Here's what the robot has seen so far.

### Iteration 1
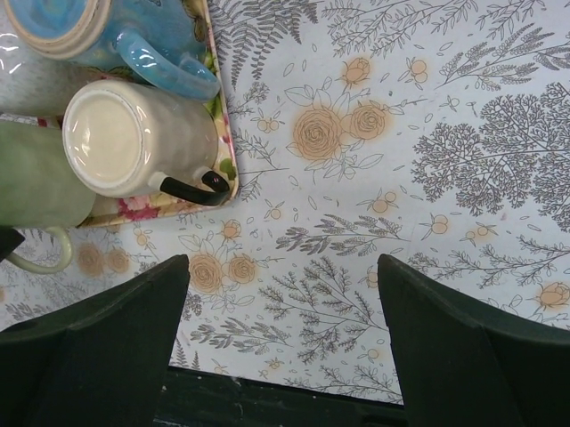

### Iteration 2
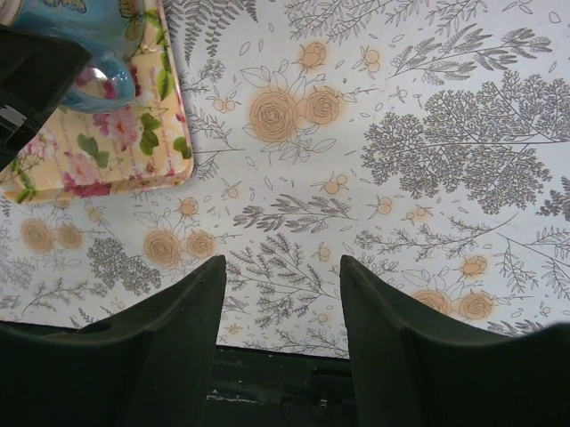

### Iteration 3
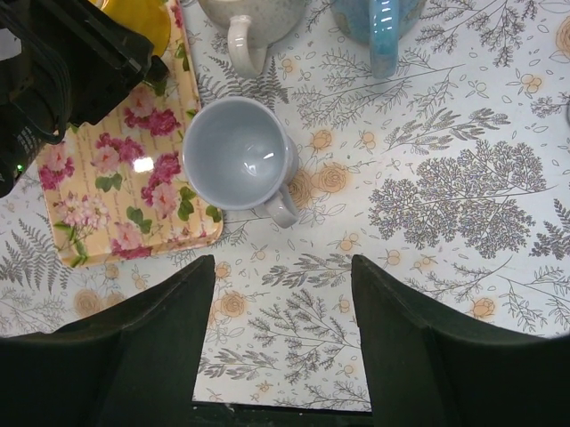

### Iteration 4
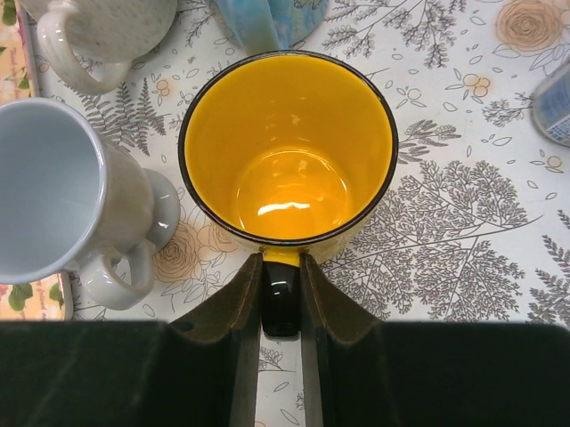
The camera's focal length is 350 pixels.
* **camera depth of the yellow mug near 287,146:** 7.3 inches
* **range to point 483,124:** 8.7 inches
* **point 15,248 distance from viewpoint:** 6.8 inches
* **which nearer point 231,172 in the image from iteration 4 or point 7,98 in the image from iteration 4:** Point 231,172 in the image from iteration 4
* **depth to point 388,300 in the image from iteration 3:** 3.7 inches
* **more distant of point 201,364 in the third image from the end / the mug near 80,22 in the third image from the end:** The mug near 80,22 in the third image from the end
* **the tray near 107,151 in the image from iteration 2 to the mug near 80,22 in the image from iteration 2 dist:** 5.3 inches
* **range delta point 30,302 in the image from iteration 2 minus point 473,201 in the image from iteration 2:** 4.8 inches
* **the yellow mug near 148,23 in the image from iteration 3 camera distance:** 12.3 inches
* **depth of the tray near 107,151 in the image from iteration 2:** 12.8 inches
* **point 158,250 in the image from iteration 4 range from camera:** 9.5 inches
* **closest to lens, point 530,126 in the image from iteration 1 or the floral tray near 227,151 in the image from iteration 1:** Point 530,126 in the image from iteration 1
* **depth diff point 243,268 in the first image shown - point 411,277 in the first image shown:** 8.5 inches
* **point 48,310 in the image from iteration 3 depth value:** 17.2 inches
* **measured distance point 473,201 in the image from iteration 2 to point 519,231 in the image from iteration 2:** 1.8 inches
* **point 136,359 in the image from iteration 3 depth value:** 2.9 inches
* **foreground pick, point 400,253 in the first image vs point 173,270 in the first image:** Point 173,270 in the first image
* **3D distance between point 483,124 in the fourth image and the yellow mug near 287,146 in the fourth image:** 5.2 inches
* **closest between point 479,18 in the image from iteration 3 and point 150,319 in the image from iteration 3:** Point 150,319 in the image from iteration 3
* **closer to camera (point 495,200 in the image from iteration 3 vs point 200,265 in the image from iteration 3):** Point 200,265 in the image from iteration 3
